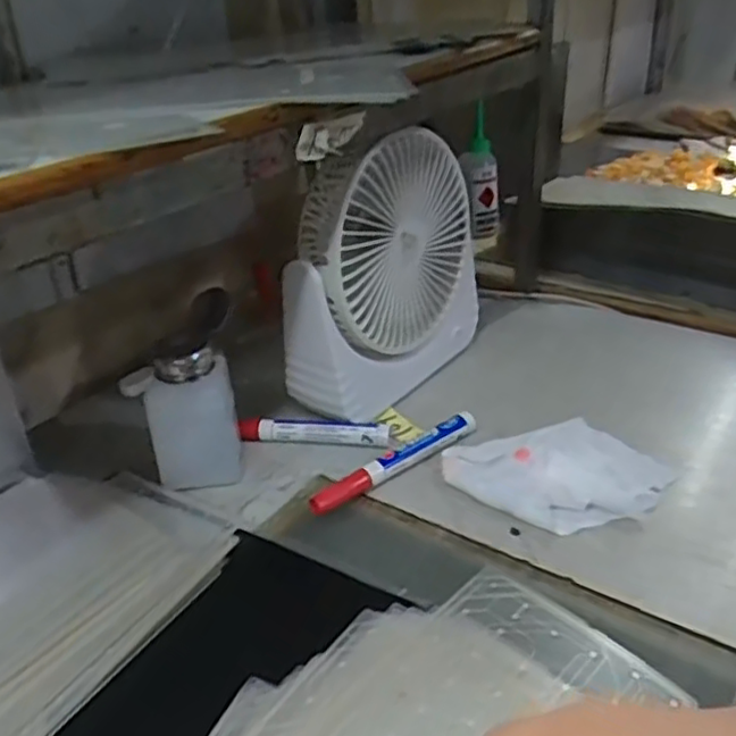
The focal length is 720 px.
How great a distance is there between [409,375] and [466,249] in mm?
118

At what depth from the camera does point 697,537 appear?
1.417ft

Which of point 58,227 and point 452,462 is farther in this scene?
point 452,462

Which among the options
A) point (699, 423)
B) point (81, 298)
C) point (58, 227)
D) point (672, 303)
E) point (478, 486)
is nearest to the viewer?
point (58, 227)

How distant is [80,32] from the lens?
0.58 meters

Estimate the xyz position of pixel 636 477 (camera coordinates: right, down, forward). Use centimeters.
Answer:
(17.8, 7.3, 47.9)

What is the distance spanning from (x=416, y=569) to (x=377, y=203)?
250 millimetres

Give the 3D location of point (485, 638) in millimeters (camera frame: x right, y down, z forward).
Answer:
(54, 125, 334)

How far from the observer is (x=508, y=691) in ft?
1.01

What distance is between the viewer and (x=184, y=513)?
46.4 centimetres

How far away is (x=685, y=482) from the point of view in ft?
1.56

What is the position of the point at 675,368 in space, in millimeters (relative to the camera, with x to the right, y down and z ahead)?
(252, 0, 594)

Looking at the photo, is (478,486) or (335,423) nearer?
(478,486)

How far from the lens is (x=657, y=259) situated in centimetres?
72.5

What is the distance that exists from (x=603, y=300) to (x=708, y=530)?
0.34 meters

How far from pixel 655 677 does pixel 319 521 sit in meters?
0.22

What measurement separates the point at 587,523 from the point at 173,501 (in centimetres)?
26.7

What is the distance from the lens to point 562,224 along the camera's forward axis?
765 millimetres

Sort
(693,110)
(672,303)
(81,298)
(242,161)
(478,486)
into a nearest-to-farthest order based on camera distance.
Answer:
1. (242,161)
2. (478,486)
3. (81,298)
4. (672,303)
5. (693,110)

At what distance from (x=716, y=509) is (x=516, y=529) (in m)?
0.13

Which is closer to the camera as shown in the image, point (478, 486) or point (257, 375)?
point (478, 486)

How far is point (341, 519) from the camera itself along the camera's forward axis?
47.1 centimetres

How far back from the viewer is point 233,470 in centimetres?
50.3
